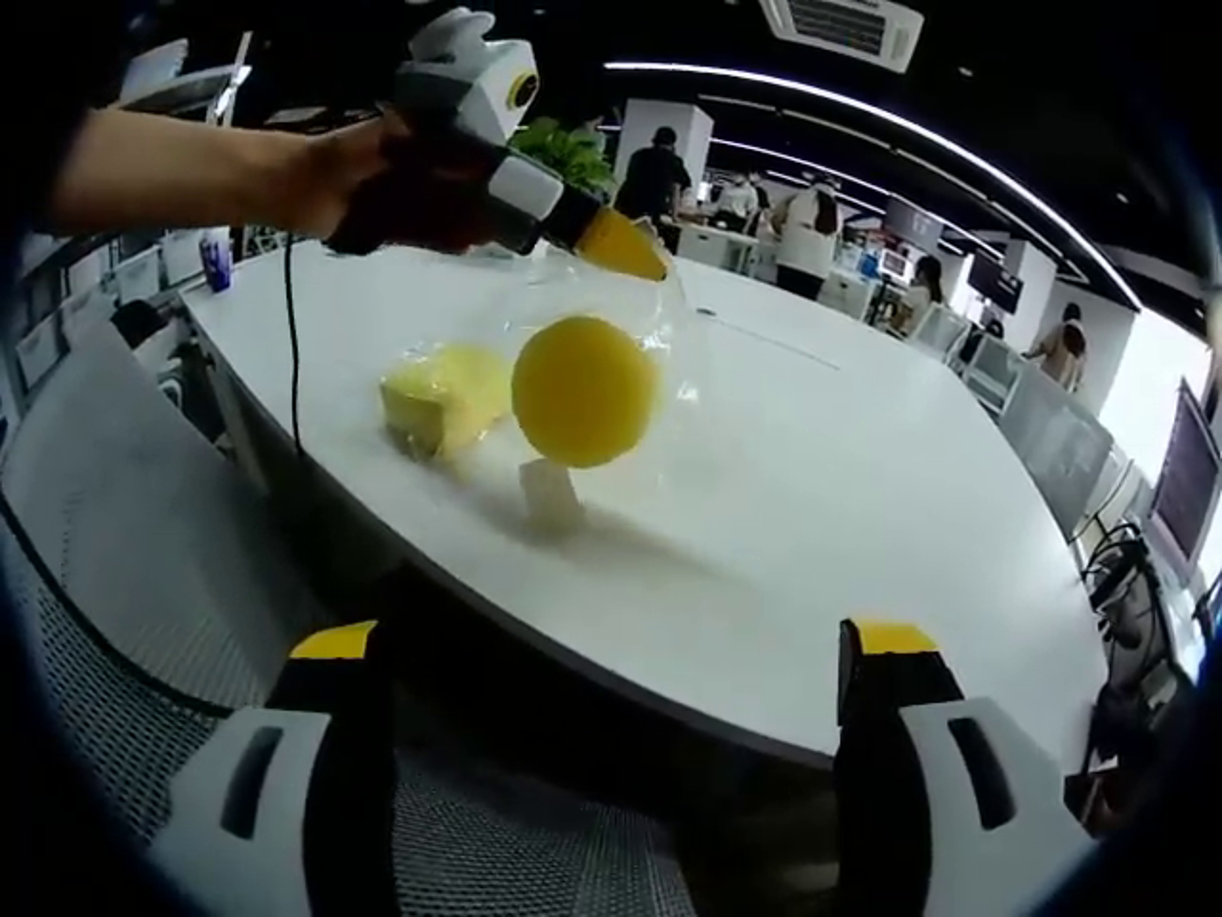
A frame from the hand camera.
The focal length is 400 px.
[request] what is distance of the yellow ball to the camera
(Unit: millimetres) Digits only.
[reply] 203
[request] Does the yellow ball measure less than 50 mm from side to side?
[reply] Nope
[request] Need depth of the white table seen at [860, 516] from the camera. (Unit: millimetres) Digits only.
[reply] 279
